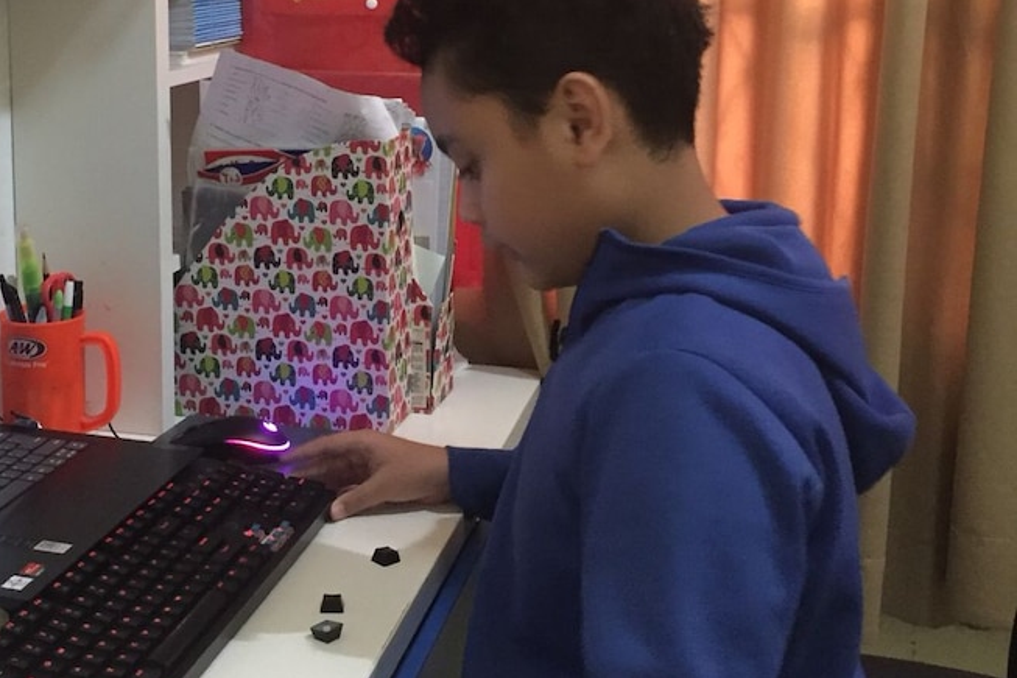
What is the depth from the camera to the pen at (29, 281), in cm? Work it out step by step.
Edge pixels: (28, 232), (30, 321)
Actual size across the view ≈ 9.1 cm
Size in the image = √((30 − 28)² + (321 − 232)²) = 89 px
Focal length ≈ 1420 px
Distance from the camera = focal length × actual size / size in the image = 1420 × 9.1 / 89 = 145.2 cm
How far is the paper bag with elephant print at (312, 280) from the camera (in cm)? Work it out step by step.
Edge pixels: (332, 144), (330, 431)
Actual size across the view ≈ 29.9 cm
Size in the image = √((332 − 330)² + (431 − 144)²) = 287 px
Distance from the camera = focal length × actual size / size in the image = 1420 × 29.9 / 287 = 147.9 cm
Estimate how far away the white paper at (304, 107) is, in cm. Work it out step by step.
Edge pixels: (196, 121), (416, 118)
Actual size across the view ≈ 23.2 cm
Size in the image = √((416 − 196)² + (121 − 118)²) = 220 px
Distance from the camera = focal length × actual size / size in the image = 1420 × 23.2 / 220 = 149.7 cm
